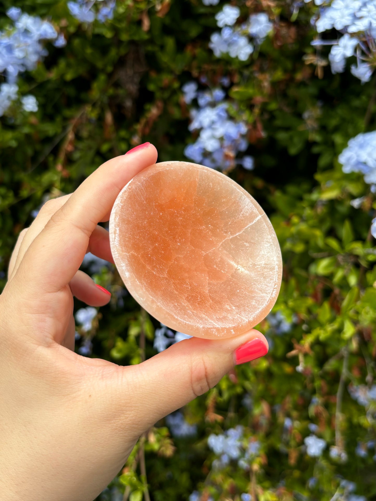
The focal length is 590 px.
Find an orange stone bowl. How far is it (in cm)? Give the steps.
Location: (195, 250)
Edges: (132, 180), (259, 321)
Apparent size = sqrt((259 - 132)^2 + (321 - 180)^2) = 190 px
Real size: about 7.7 cm
Depth = focal length * real size / apparent size = 590 * 7.7 / 190 = 23.9 cm
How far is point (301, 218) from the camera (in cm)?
32.5
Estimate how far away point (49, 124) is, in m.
0.357
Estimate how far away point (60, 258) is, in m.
0.228
